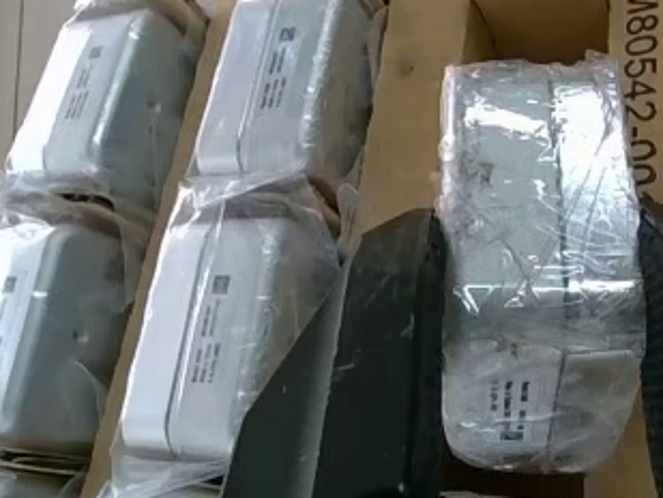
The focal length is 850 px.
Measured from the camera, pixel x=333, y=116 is 6 in away.
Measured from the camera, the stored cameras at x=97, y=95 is 7 in away.
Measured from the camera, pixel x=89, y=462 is 6 in away.
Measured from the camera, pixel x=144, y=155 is 7 in away.
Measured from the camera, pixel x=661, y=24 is 5 in away.
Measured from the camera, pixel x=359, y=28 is 6 in away.
